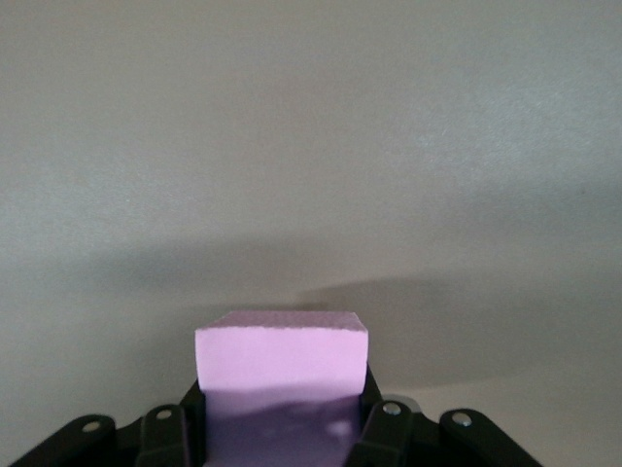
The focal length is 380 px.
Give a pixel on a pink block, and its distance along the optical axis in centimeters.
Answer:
(282, 366), 12.2 centimeters

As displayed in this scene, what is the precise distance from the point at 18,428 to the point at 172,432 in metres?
0.239

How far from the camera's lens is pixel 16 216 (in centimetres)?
24.5

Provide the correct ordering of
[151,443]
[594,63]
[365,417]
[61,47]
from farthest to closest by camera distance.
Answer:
[61,47] > [594,63] > [365,417] > [151,443]

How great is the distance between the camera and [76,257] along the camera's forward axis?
9.61 inches

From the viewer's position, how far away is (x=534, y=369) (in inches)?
8.90

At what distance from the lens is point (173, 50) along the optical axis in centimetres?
22.8

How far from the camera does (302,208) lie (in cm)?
22.9

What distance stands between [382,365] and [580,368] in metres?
0.118

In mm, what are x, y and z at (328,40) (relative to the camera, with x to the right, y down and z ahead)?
(9, -114, 220)

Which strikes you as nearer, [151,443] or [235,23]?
[151,443]

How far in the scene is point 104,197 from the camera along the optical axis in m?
0.239

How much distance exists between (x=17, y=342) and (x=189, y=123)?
19.0 centimetres

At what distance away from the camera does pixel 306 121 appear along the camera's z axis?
0.225 m

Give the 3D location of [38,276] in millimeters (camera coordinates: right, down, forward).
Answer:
(-183, 28, 248)

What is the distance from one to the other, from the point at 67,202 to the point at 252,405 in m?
0.199

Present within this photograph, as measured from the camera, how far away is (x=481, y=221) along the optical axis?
0.221 m

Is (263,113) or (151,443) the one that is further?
(263,113)
